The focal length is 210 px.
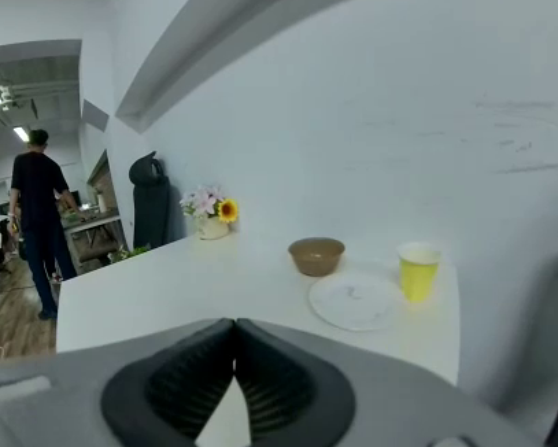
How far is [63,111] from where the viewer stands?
95.72 inches

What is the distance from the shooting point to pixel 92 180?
2839mm

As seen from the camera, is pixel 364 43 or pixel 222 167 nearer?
pixel 364 43

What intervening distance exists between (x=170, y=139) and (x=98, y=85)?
767mm

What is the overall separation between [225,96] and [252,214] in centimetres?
40.5

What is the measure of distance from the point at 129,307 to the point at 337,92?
2.084 ft

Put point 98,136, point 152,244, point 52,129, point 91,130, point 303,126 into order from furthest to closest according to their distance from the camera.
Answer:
point 52,129 > point 91,130 > point 98,136 > point 152,244 > point 303,126

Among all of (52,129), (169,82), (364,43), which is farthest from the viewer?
(52,129)

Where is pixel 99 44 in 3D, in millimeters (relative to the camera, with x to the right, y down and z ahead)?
(-1141, -1234, 778)

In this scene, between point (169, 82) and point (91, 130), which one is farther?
point (91, 130)

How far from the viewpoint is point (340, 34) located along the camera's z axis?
354 millimetres

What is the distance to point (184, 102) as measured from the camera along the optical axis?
2.400 ft

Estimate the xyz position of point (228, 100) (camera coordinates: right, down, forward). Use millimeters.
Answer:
(-152, -400, 594)

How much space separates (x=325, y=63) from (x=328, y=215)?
1.164 feet

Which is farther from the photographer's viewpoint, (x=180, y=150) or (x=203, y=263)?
(x=180, y=150)

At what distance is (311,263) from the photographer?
40.7 cm

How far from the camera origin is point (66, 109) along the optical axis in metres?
2.411

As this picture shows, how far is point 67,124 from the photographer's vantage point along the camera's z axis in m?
2.767

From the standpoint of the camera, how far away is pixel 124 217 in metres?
1.269

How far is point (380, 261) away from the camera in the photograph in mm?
448

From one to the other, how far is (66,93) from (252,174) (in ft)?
13.915

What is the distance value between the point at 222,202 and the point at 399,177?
19.92 inches

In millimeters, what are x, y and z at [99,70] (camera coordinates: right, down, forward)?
(-1117, -1018, 828)
